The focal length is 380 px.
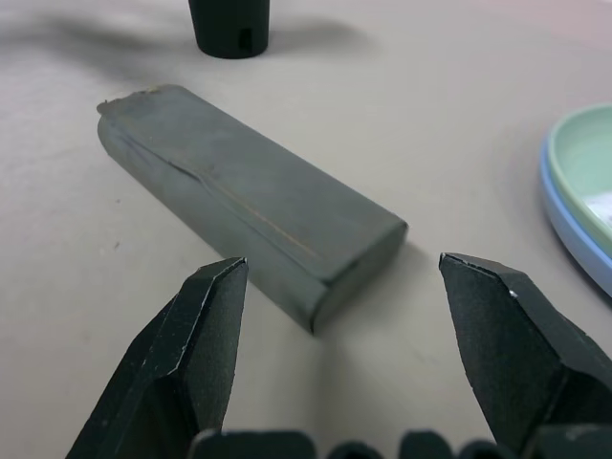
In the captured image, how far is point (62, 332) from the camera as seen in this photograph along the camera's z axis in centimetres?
12.9

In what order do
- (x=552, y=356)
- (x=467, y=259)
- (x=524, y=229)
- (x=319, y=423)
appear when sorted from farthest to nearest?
(x=524, y=229), (x=319, y=423), (x=467, y=259), (x=552, y=356)

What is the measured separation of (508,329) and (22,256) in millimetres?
168

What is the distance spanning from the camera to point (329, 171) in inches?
7.93

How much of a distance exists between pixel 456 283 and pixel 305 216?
65mm

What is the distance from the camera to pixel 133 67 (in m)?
0.257

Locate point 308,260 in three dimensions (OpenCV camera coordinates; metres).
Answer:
(0.002, 0.010, 0.131)

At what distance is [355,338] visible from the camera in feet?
0.459

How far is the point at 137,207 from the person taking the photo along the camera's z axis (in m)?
0.173

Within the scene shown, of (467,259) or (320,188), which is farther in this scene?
(320,188)

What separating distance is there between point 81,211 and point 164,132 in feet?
0.168

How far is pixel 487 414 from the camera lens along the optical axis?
77 mm

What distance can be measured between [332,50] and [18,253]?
0.822ft

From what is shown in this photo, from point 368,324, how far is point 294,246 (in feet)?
0.137

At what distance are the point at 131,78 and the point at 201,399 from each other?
241 mm

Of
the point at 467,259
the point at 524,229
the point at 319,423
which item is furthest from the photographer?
the point at 524,229

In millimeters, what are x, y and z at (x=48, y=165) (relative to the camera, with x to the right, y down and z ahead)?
(-126, -33, 185)

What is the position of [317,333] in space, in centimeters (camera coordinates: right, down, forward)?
(0.5, 3.7, 13.9)

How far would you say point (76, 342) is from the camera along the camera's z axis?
0.128m

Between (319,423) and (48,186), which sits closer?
(319,423)

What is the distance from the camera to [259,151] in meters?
0.172

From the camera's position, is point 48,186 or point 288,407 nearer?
point 288,407

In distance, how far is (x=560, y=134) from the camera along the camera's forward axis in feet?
0.589
